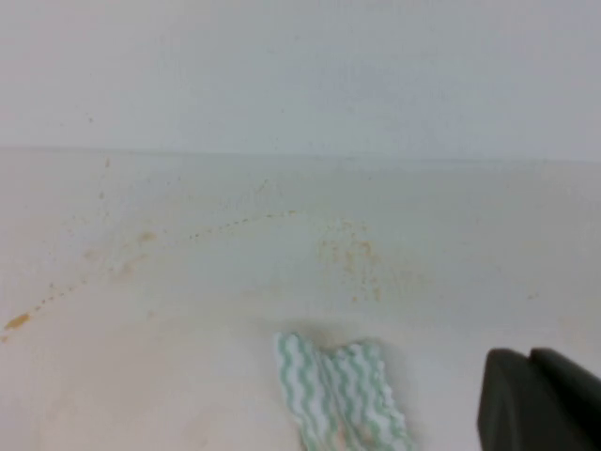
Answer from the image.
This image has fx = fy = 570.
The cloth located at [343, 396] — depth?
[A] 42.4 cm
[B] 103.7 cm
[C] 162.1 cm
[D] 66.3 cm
A
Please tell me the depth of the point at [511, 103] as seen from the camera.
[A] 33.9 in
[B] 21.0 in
B
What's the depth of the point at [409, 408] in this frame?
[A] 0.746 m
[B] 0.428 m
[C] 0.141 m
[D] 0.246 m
B
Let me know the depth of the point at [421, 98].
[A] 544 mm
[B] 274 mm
A
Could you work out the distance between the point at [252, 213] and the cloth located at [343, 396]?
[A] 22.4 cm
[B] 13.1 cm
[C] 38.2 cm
A
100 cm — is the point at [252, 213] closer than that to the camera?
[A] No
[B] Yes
B
